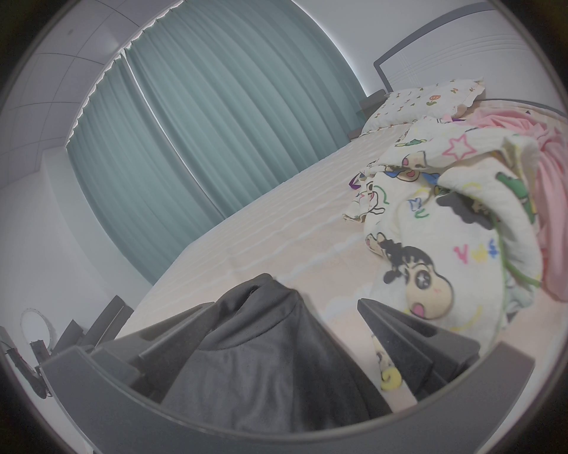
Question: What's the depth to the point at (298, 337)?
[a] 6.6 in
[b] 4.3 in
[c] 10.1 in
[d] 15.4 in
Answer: [b]

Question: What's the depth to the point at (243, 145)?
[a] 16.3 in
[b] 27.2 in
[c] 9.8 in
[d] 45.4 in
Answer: [d]

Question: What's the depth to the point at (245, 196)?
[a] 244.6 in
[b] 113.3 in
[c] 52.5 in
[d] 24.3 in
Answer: [c]

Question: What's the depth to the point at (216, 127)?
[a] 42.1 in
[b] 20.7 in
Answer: [a]

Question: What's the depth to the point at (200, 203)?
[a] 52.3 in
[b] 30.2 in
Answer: [a]

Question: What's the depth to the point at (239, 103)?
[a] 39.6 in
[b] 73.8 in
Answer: [a]

